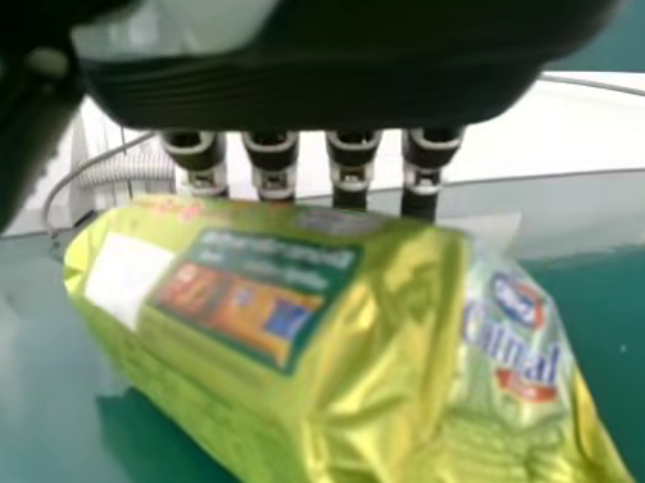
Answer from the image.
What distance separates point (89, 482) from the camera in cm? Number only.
15.2
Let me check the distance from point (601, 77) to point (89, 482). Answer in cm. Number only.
60.3
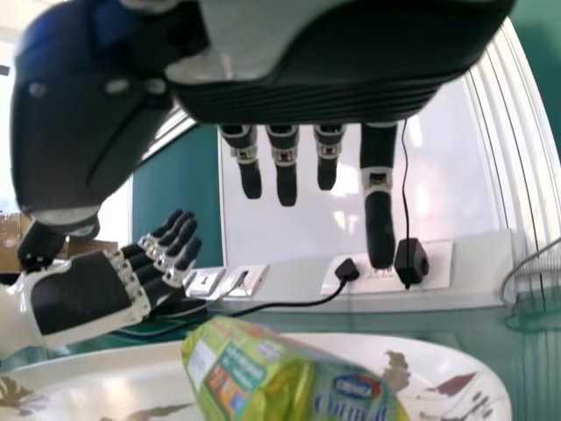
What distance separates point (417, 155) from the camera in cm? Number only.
56.4
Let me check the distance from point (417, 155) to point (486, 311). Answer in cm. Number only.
30.2
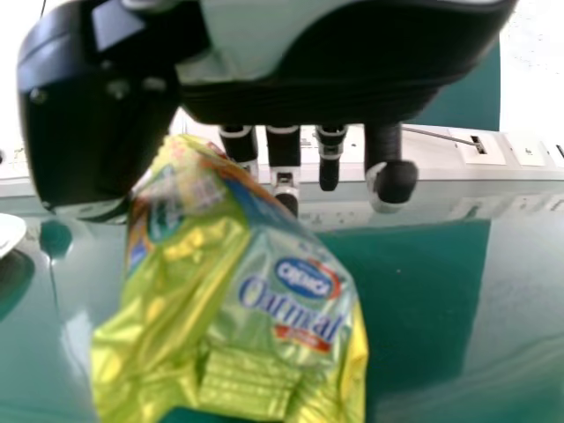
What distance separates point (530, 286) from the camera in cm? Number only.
23.2
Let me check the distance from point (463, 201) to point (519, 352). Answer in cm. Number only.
33.3
